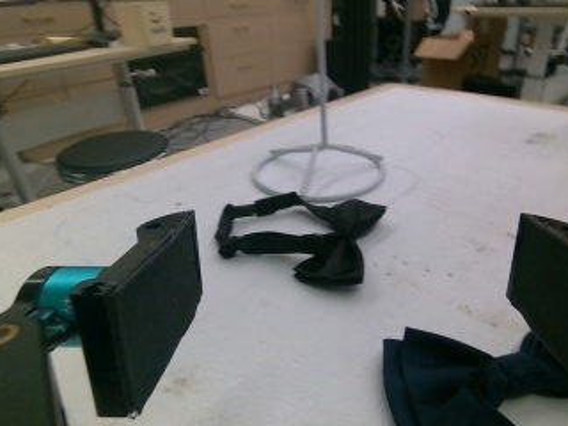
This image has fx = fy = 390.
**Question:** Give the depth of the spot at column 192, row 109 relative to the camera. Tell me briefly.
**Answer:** Along the camera's viewing axis, the spot at column 192, row 109 is 281.9 cm out.

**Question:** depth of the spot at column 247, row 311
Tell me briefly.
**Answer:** The distance between the lens and the spot at column 247, row 311 is 23.5 cm.

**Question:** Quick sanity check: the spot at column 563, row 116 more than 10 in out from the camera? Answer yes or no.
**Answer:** Yes

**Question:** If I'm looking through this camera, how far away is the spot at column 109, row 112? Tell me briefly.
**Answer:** The distance from the camera to the spot at column 109, row 112 is 189.3 cm.

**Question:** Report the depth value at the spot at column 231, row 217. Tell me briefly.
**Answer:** In this image, the depth of the spot at column 231, row 217 is roughly 31.4 cm.

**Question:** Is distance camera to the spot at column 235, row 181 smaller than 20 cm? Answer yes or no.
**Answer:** No

